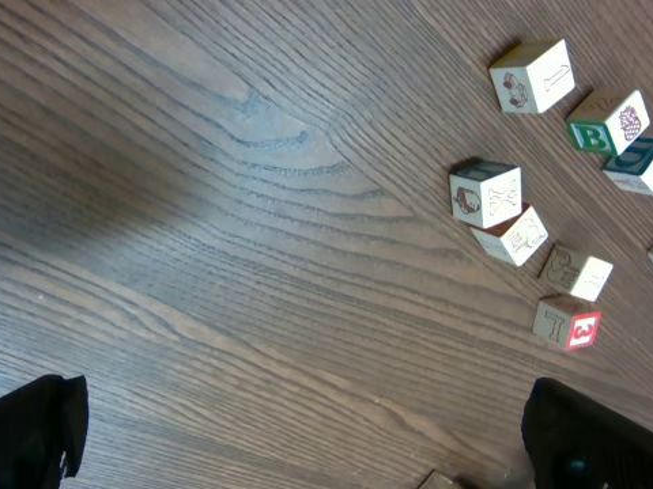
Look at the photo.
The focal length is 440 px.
fingertips to the red-faced cube at (566, 318): 315 mm
